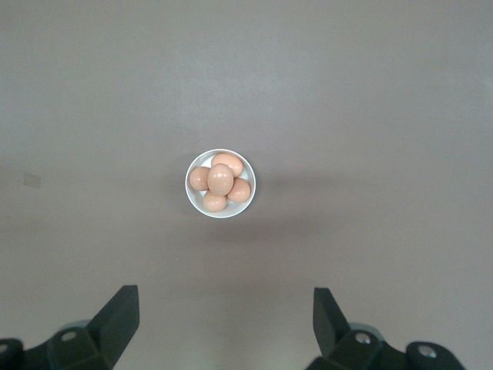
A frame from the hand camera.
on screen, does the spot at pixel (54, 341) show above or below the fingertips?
Below.
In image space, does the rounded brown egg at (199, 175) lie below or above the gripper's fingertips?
Above.
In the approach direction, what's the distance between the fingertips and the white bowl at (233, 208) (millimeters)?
Approx. 361 millimeters.
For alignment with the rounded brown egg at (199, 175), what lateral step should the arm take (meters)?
0.069 meters left.
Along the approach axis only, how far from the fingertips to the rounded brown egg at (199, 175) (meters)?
Approx. 0.348 meters.
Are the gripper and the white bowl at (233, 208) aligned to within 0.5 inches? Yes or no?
No.
